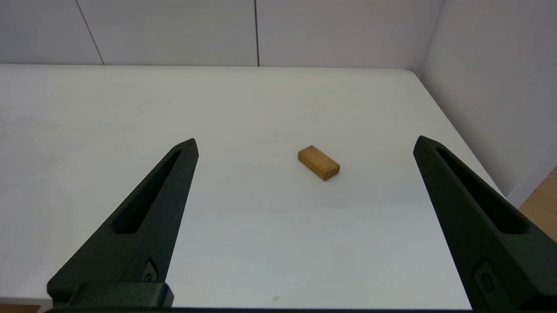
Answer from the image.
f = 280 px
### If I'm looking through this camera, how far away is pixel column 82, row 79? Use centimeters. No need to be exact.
around 66 centimeters

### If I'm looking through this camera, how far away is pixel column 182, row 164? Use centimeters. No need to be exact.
around 10 centimeters

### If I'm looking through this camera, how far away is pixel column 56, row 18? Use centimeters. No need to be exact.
around 61 centimeters

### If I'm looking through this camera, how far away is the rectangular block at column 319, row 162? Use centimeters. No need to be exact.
around 39 centimeters

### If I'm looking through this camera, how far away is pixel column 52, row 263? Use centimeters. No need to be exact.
around 29 centimeters

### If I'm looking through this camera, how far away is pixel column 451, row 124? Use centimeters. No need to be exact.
around 49 centimeters

